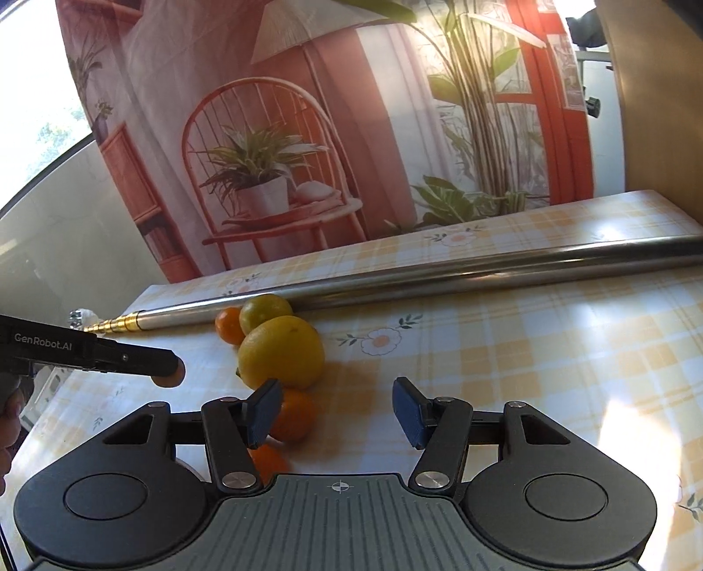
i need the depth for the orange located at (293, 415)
Looks like 18.9 cm.
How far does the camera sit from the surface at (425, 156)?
Maybe 56.9 cm.
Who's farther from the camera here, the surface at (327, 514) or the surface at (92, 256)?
The surface at (92, 256) is further.
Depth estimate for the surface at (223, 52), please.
Maybe 50.9 cm.
